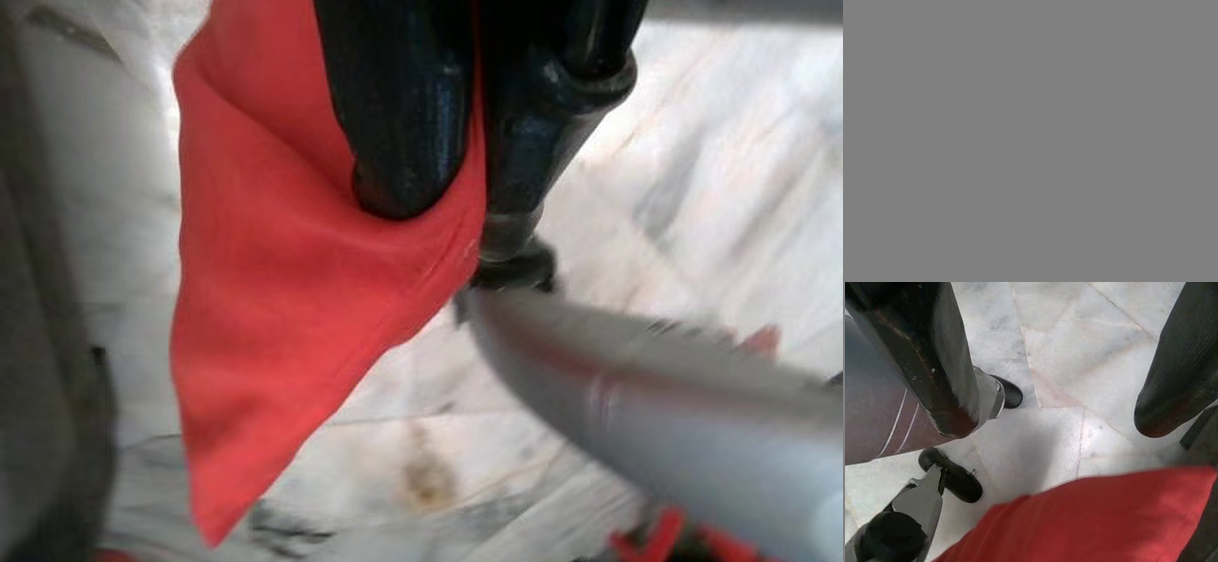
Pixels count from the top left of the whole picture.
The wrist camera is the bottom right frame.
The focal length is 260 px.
what's the real distance pixel x=953, y=531 to the marble floor near x=1091, y=369
A rough figure will do.
Answer:
551 mm.
Checking: how far is pixel x=856, y=428 from pixel x=953, y=467? A rough figure will do.
Answer:
519 mm.
Which is more close to camera, pixel x=902, y=497 or pixel x=953, y=531?
Answer:
Pixel x=902, y=497.
